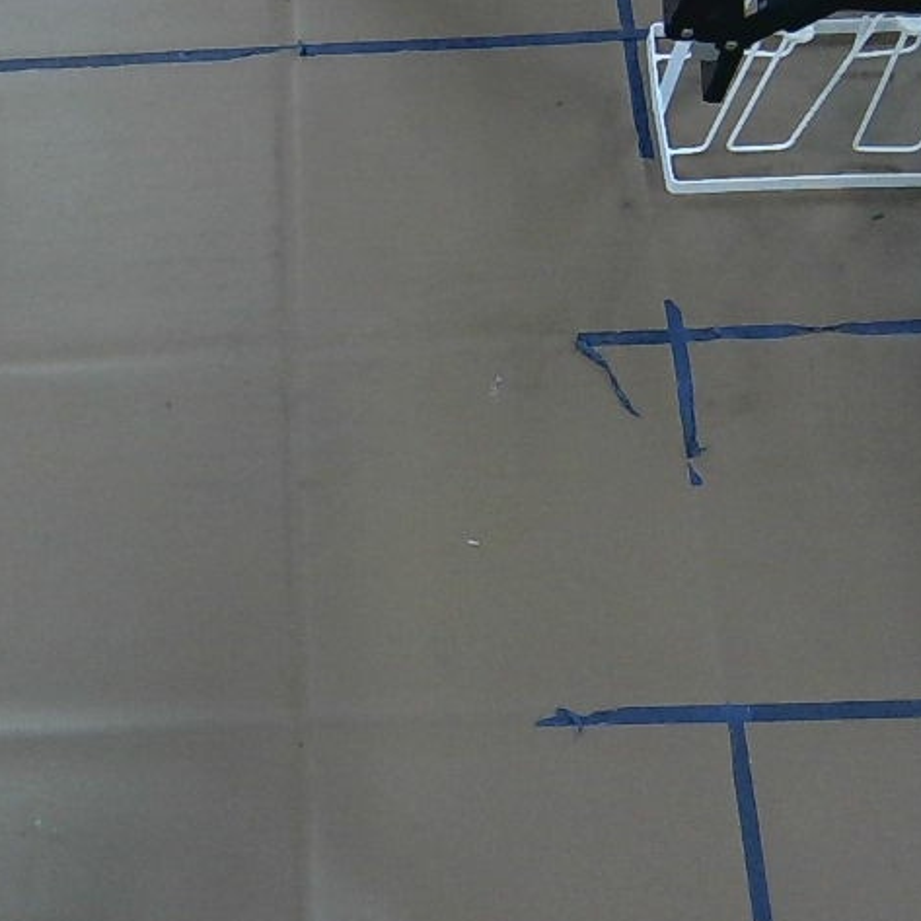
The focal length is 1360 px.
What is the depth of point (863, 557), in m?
0.808
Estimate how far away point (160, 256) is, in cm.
91.9
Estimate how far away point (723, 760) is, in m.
0.765
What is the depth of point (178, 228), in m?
0.929
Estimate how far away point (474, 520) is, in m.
0.832
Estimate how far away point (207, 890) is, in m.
0.750
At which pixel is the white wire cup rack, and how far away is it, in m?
(836, 106), 0.937 m
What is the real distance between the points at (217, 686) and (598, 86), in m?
0.490
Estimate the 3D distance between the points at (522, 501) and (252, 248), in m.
0.247
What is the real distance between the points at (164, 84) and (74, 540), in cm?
34.3
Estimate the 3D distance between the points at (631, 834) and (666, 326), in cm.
31.6
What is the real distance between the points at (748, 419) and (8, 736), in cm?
49.1
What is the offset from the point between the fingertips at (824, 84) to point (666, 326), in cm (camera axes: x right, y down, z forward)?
2.9, 8.8, 31.8
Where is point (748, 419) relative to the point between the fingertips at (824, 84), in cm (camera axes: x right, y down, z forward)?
7.3, 14.7, 29.3
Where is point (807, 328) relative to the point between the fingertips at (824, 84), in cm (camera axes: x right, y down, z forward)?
11.7, 9.0, 31.2
